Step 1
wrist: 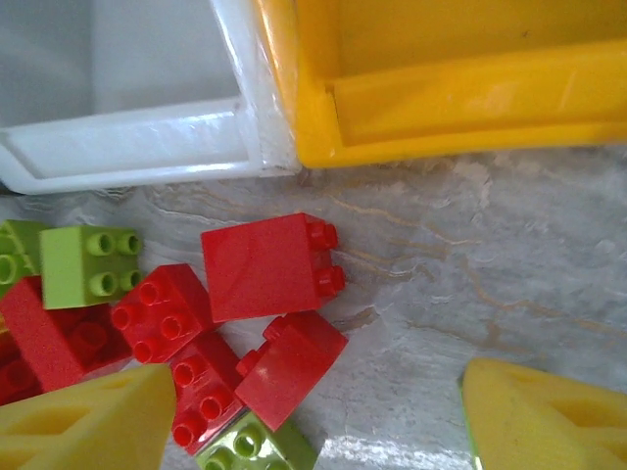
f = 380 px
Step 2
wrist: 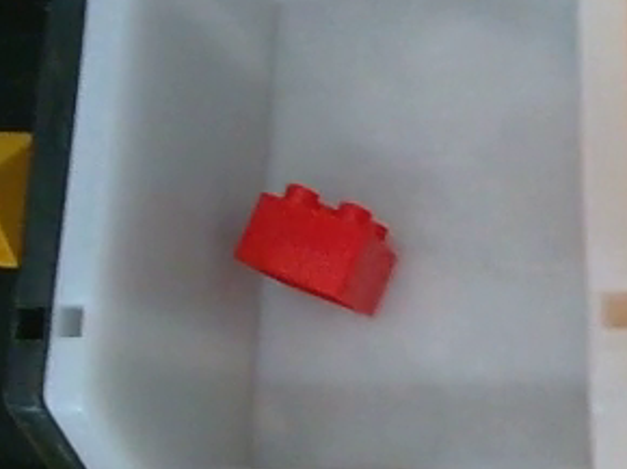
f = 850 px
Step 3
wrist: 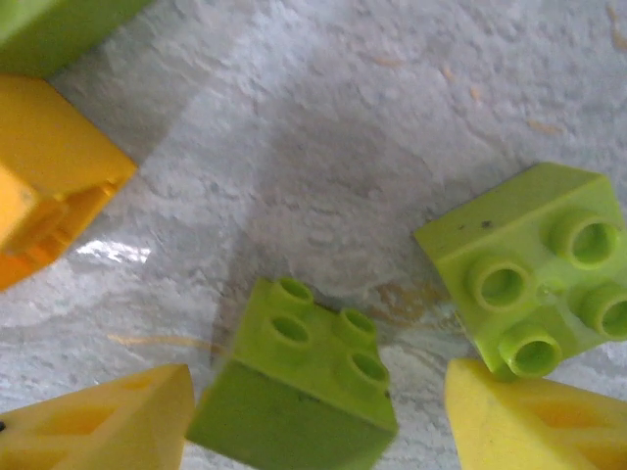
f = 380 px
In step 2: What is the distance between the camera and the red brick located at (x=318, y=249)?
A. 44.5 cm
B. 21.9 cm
B

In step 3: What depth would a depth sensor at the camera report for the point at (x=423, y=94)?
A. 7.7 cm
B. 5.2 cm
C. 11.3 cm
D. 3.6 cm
A

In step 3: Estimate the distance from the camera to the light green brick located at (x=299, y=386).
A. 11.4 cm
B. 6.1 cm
B

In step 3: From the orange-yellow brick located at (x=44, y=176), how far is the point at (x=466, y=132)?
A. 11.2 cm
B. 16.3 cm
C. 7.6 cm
C

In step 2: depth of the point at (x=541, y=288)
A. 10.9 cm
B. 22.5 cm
B

